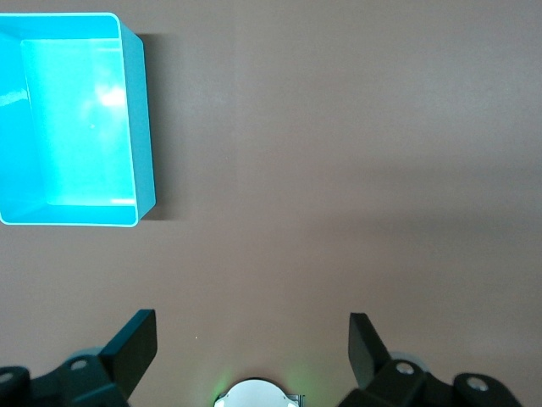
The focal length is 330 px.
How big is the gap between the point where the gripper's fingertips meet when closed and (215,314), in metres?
0.558

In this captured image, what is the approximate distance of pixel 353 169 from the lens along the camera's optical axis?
1.984ft

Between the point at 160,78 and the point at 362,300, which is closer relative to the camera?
the point at 160,78

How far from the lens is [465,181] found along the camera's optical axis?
602mm

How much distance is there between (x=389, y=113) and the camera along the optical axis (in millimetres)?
579

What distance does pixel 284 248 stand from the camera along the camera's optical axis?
0.646 metres

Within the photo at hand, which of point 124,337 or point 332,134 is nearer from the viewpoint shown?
point 124,337

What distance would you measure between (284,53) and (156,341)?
0.526 metres

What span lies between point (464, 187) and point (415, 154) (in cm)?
11.4

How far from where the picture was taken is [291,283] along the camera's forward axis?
2.178ft

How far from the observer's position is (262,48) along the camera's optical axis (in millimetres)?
561

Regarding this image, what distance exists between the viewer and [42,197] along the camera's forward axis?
64.0 centimetres

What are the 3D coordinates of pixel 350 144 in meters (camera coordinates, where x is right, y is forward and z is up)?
(0.139, 0.595, 0.113)

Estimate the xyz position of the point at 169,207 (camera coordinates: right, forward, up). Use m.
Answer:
(-0.201, 0.636, 0.000)

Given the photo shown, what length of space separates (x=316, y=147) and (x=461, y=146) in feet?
0.860

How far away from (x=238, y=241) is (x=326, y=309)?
23.1 centimetres

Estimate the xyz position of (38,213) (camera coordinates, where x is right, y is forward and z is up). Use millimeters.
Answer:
(-431, 595, -11)

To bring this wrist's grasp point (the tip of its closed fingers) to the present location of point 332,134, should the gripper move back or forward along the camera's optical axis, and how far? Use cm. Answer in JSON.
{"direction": "forward", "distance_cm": 42.7}

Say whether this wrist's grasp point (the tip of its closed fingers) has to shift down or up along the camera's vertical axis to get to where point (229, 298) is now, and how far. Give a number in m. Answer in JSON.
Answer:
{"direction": "down", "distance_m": 0.125}

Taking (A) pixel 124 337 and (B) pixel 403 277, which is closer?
(A) pixel 124 337

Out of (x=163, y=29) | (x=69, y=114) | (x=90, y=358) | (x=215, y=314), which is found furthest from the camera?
(x=215, y=314)

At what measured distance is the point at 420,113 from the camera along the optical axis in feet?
1.893

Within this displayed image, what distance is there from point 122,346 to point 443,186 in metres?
0.618

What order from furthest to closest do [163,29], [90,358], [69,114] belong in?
[69,114]
[163,29]
[90,358]

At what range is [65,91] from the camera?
59.0 centimetres

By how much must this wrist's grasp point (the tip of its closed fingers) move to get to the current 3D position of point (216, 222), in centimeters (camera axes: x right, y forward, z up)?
(-10.1, 47.5, 3.2)

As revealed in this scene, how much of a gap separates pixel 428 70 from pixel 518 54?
0.485ft
